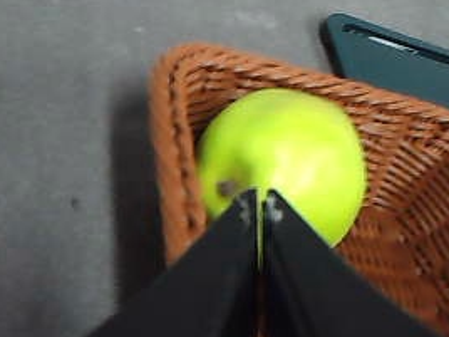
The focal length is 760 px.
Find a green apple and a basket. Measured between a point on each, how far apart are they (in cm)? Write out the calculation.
Green apple: at (283, 139), depth ≈ 28.9 cm
Basket: at (446, 237), depth ≈ 38.4 cm
Offset in the image plane ≈ 10.3 cm
Depth offset = 38.4 - 28.9 = 9.5 cm
Distance = √(offset in the image plane² + depth offset²) = √(10.3² + 9.5²) = 14.0 cm
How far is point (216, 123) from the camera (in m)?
0.305
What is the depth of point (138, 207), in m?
0.339
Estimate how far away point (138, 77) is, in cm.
40.2
